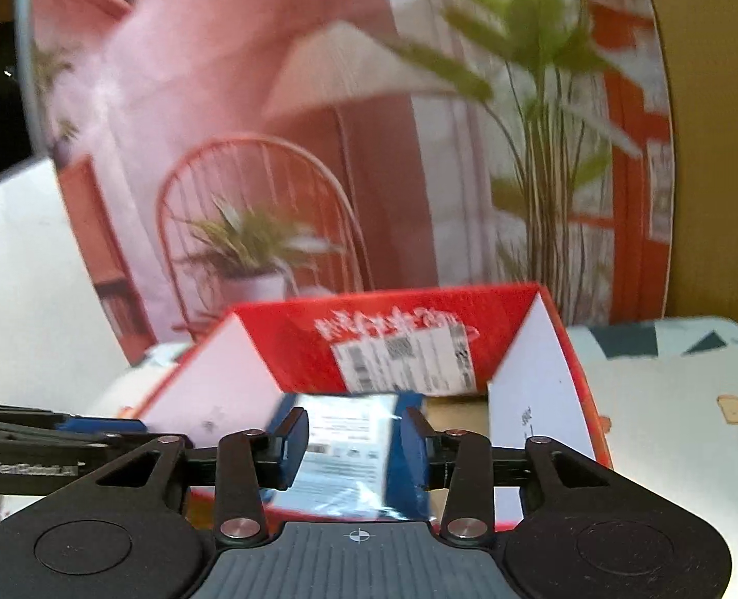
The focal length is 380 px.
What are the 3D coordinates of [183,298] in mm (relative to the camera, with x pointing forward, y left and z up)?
(744, 388, 6)

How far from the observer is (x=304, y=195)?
0.586 m

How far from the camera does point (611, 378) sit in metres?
0.360

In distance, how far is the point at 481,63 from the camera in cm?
43.9

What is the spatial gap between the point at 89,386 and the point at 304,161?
1027mm

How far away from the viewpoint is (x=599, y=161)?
0.450 meters

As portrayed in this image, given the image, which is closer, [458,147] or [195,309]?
[458,147]

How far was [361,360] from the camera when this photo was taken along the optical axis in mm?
379

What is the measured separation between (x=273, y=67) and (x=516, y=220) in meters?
0.429

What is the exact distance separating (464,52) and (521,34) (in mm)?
89

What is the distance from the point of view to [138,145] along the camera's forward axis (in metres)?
0.605

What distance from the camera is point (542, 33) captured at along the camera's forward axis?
394 mm

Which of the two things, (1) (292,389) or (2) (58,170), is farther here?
(2) (58,170)

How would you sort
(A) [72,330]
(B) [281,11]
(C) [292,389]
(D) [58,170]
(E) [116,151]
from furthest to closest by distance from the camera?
(A) [72,330] > (D) [58,170] > (E) [116,151] > (B) [281,11] > (C) [292,389]

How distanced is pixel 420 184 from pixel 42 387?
122.1 centimetres

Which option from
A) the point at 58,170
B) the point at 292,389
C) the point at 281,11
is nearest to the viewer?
the point at 292,389

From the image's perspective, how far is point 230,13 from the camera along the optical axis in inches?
18.23

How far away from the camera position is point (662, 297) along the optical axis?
1.619ft

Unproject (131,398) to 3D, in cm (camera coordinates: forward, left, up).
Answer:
(49.3, 36.1, -14.6)

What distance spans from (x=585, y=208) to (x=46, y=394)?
4.755ft

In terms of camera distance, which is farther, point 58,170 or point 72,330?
point 72,330

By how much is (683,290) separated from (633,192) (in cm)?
18.9

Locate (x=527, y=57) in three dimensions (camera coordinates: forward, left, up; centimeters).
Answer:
(41.7, -21.7, 33.2)
